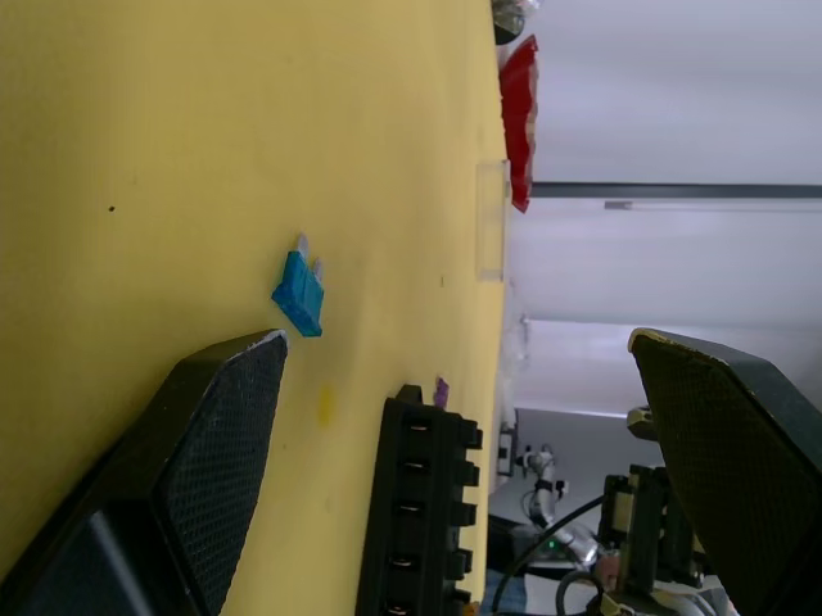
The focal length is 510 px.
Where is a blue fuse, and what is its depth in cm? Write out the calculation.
Location: (298, 294)
Endpoints: (296, 326), (299, 236)
Span in pixels = sqrt((299 - 296)**2 + (326 - 236)**2) = 90 px
True span ~ 2.1 cm
Distance from the camera = focal length * true span / span in pixels = 510 * 2.1 / 90 = 11.9 cm
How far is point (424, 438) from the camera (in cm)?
19.1
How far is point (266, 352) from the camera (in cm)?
9.0
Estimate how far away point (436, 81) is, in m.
0.262
